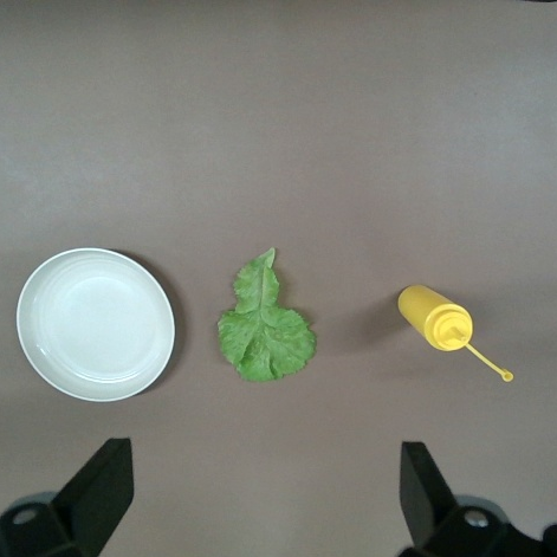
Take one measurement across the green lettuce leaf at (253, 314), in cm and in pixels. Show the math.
Physical size ~ 14.0 cm
Endpoints: (236, 277), (283, 375)
Size in pixels = sqrt((283 - 236)**2 + (375 - 277)**2) = 109 px
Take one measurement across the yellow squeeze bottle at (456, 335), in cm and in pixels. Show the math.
Physical size ~ 3.7 cm
Endpoints: (443, 349), (471, 322)
Size in pixels = sqrt((471 - 443)**2 + (349 - 322)**2) = 39 px
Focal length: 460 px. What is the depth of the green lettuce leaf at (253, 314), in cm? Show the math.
Distance from the camera = focal length * physical size / size in pixels = 460 * 14.0 / 109 = 59.1 cm
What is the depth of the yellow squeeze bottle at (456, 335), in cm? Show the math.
Distance from the camera = focal length * physical size / size in pixels = 460 * 3.7 / 39 = 43.6 cm
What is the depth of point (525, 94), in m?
0.539
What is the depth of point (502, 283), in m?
0.578
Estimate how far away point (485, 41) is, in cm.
53.0
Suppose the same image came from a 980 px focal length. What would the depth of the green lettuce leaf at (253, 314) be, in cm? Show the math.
Distance from the camera = focal length * physical size / size in pixels = 980 * 14.0 / 109 = 125.9 cm
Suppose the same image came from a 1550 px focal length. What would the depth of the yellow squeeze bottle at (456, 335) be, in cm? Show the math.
Distance from the camera = focal length * physical size / size in pixels = 1550 * 3.7 / 39 = 147.1 cm
